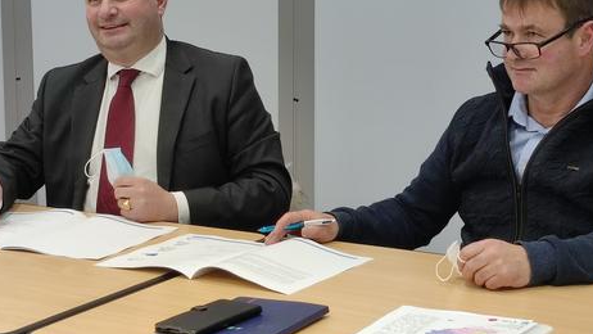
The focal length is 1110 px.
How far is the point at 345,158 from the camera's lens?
4.63m

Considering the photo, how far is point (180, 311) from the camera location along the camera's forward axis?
1792mm

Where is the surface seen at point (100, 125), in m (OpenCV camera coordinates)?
(-0.49, -0.10, 2.82)

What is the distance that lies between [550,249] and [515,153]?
19.0 inches

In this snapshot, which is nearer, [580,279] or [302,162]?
[580,279]

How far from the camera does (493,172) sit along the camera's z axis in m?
2.36

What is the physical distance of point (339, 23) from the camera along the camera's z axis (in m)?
4.52

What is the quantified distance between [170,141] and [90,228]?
16.4 inches

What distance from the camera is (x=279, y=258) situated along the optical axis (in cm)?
209

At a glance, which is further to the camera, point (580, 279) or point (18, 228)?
point (18, 228)

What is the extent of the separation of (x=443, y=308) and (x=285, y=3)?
2.99 metres

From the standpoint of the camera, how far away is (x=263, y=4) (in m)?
4.67

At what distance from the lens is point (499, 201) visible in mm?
2355

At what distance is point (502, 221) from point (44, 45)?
11.1 feet

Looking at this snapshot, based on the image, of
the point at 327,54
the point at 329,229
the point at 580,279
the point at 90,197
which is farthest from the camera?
the point at 327,54

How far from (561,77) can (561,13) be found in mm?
130

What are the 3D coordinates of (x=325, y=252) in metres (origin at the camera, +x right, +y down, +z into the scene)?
(0.06, 0.17, 2.17)

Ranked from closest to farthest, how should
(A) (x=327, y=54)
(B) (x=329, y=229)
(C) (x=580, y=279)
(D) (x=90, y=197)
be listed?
(C) (x=580, y=279) < (B) (x=329, y=229) < (D) (x=90, y=197) < (A) (x=327, y=54)

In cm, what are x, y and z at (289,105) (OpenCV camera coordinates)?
(-3, -26, 470)

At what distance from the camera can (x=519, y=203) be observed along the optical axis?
232cm

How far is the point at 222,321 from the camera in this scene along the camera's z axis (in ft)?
5.42

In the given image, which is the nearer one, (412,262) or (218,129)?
(412,262)

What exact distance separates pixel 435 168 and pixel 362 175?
2.14 metres
